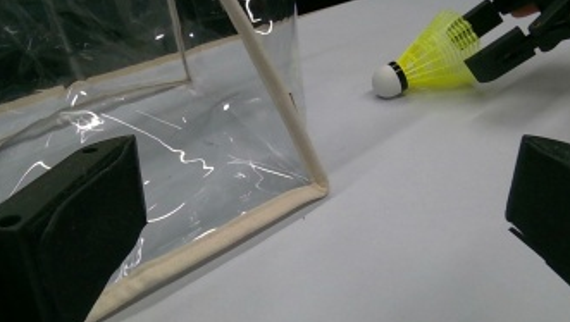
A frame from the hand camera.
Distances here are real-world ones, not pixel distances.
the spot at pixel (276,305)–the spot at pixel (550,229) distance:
5 inches
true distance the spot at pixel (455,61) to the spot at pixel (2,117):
16 inches
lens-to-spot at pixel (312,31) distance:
20 inches
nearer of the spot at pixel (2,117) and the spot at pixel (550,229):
the spot at pixel (550,229)
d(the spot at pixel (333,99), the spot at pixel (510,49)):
5 inches
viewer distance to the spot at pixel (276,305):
6 inches
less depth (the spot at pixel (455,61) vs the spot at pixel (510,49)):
the spot at pixel (510,49)
